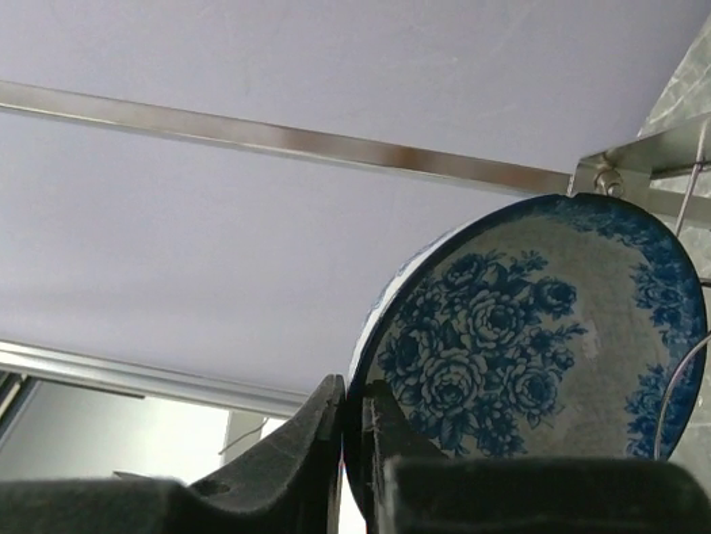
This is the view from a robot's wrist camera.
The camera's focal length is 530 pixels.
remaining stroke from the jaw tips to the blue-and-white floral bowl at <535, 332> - 2 cm
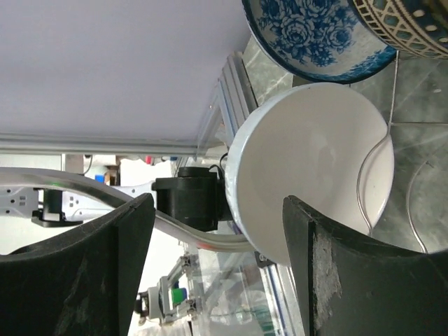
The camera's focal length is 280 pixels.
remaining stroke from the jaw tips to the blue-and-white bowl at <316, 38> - 13 cm
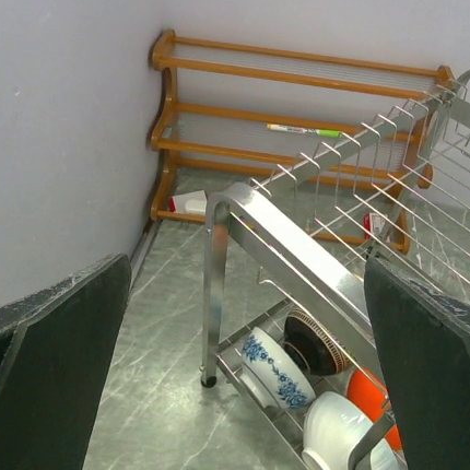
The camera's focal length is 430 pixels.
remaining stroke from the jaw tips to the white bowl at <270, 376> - 9 cm
